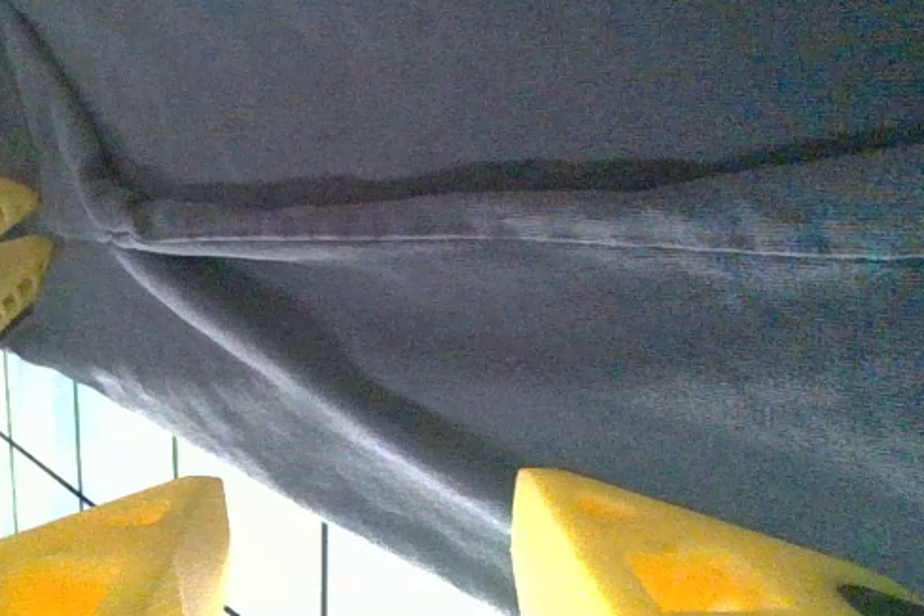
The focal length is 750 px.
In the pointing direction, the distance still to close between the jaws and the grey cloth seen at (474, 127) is 0.13 metres.
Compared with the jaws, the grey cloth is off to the right.
